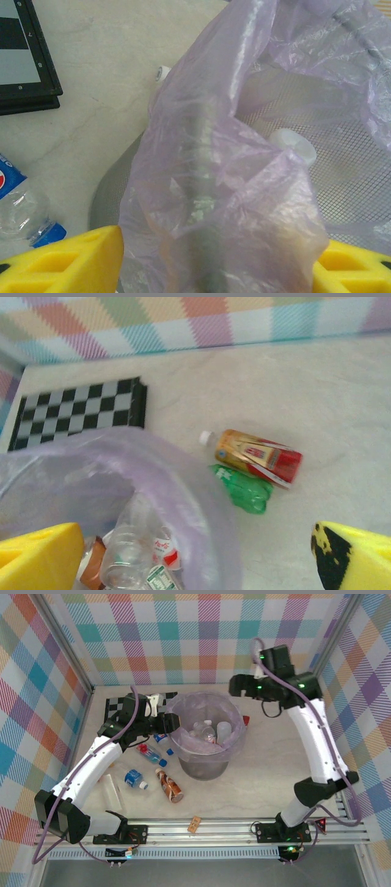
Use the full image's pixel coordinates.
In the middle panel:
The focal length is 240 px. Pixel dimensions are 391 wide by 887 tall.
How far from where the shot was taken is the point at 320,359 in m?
0.49

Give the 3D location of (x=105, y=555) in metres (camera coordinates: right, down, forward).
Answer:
(-0.117, 0.149, 0.319)

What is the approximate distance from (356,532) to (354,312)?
1.769 feet

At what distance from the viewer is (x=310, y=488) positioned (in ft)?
1.39

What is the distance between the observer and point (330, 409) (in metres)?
0.46

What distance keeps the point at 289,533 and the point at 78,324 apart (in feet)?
2.12

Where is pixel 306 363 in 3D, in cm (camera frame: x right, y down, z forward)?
(23.7, -16.9, 49.7)

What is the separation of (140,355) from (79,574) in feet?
1.73

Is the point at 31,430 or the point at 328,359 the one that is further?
the point at 31,430

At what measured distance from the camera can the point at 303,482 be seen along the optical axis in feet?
1.41

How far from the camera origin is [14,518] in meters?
0.27

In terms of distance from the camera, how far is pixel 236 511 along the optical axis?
447 millimetres

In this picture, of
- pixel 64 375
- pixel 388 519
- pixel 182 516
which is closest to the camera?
pixel 182 516

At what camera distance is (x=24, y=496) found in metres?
0.27

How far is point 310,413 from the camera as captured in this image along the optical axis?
1.520 feet

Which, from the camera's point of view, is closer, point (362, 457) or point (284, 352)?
point (362, 457)

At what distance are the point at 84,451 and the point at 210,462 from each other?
0.964ft
